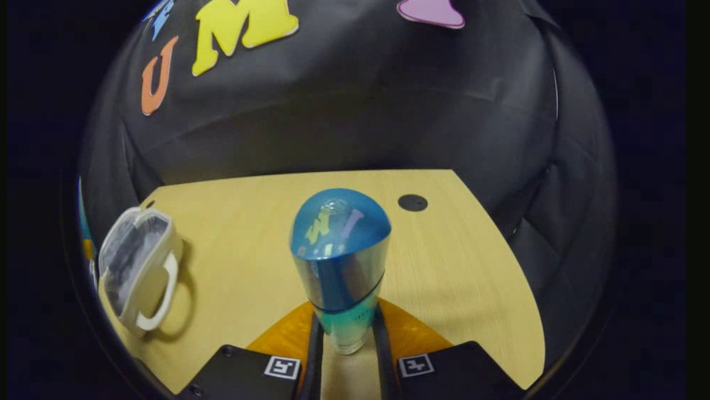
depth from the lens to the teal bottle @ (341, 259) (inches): 2.6
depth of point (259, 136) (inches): 22.3
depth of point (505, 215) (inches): 26.6
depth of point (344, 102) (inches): 19.9
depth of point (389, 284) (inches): 10.4
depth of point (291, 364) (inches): 2.5
